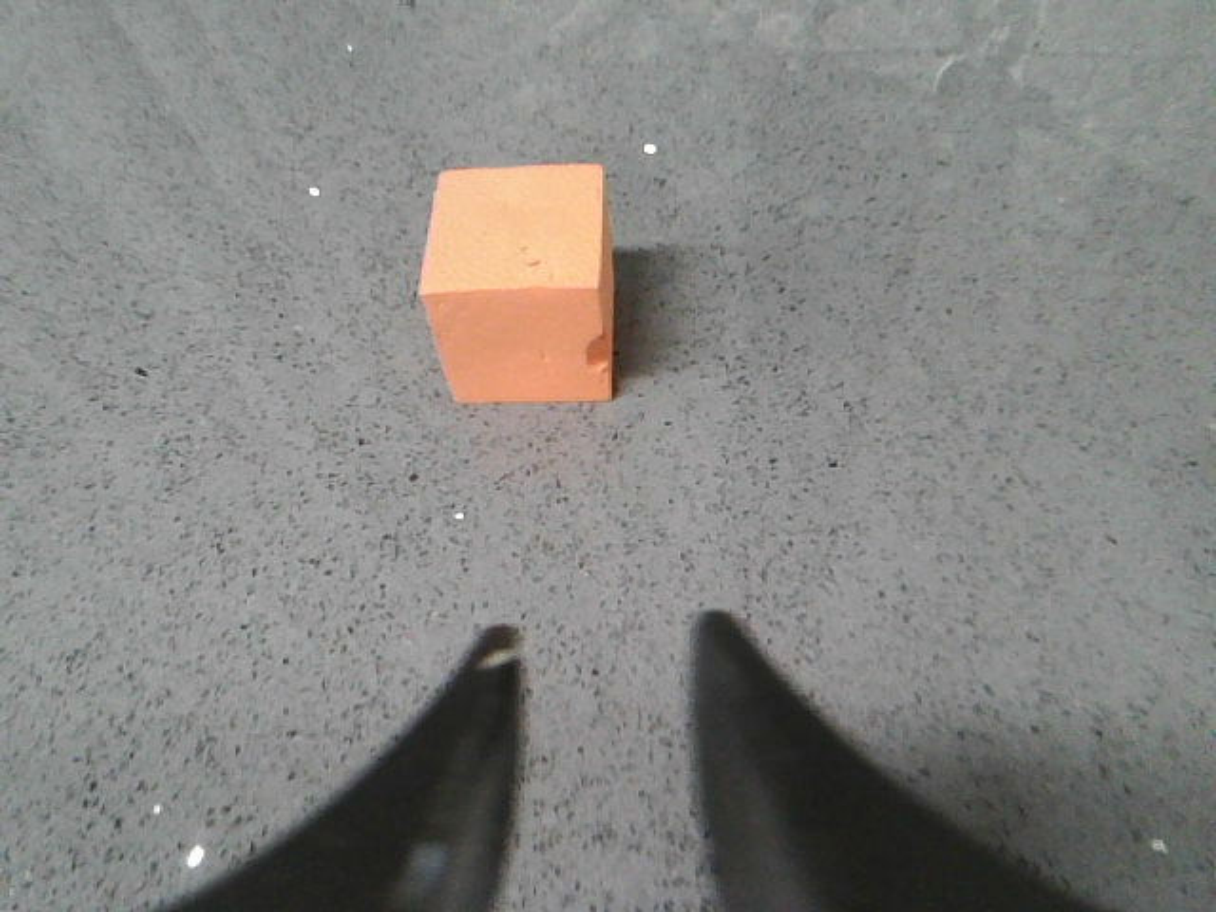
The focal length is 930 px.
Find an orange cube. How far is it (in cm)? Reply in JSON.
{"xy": [517, 265], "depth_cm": 30.6}
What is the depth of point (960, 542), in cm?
30.6
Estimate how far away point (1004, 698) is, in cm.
27.8
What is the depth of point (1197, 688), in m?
0.275
